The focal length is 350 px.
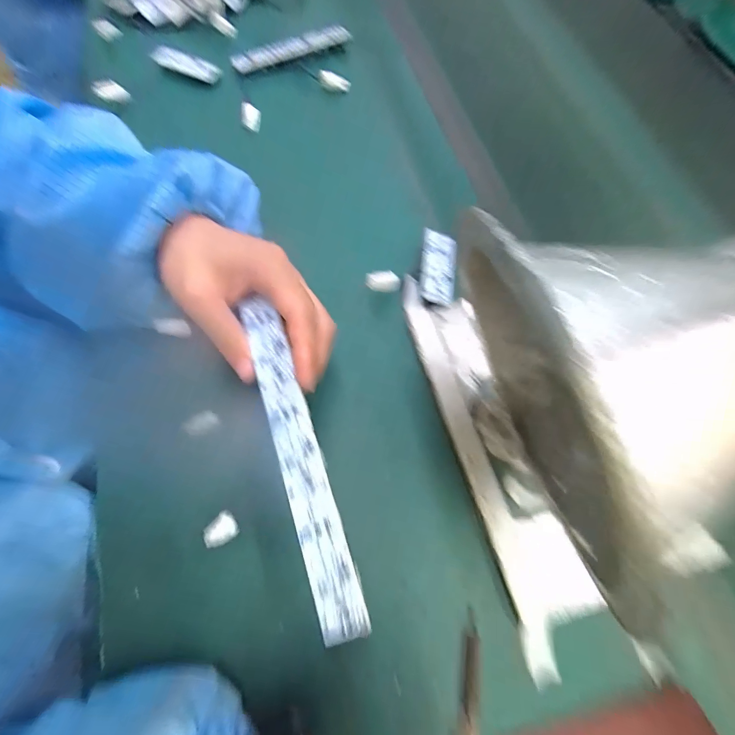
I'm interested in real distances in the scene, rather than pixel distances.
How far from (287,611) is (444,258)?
0.277 m

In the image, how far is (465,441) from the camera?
250 mm

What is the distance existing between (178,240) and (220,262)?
0.110ft

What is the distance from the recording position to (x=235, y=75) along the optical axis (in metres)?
0.388

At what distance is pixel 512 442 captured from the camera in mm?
233

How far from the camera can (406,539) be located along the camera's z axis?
237 mm

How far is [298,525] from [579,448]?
0.527 ft

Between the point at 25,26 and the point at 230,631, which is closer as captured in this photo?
the point at 230,631

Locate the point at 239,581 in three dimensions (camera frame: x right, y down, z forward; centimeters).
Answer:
(-8.2, 13.6, 22.5)

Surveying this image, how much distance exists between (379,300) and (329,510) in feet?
0.564

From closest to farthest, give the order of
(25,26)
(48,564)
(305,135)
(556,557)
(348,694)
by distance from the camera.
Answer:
(348,694), (556,557), (48,564), (305,135), (25,26)

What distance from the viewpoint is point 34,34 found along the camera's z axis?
74.3 centimetres

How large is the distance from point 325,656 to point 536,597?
0.130m

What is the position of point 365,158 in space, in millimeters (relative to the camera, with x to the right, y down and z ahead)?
(-3, -288, 488)

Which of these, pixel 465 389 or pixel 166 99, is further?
pixel 166 99

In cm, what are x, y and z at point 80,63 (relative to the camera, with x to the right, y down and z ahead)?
(-62.2, -65.8, 76.7)

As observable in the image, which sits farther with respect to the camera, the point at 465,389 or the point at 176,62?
the point at 176,62

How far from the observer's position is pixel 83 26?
0.719 meters

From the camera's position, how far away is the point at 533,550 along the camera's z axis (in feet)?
0.731

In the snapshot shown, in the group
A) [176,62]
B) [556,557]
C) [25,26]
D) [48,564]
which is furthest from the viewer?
[25,26]

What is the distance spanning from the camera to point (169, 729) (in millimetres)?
162

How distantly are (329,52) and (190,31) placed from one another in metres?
0.168

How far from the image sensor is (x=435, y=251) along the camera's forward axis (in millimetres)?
292
